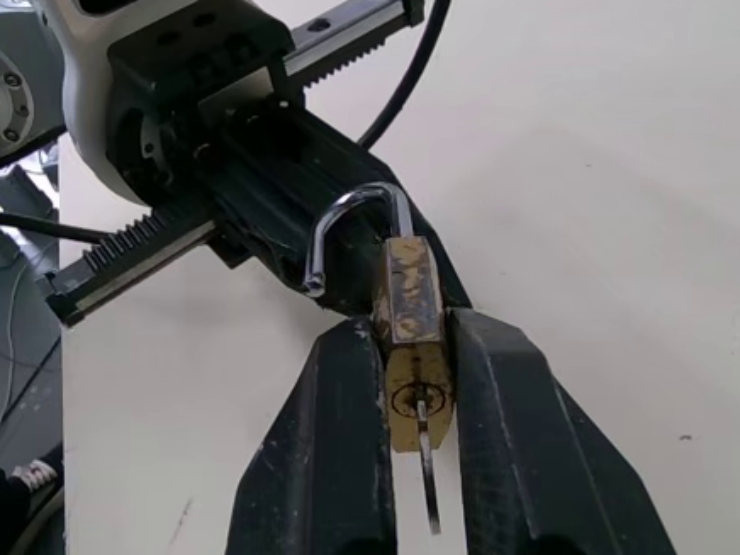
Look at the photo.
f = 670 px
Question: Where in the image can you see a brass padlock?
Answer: x=411, y=313

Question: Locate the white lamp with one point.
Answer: No white lamp in this image.

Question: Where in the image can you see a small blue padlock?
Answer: Not in the image.

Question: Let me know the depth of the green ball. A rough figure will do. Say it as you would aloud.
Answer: No green ball in this image.

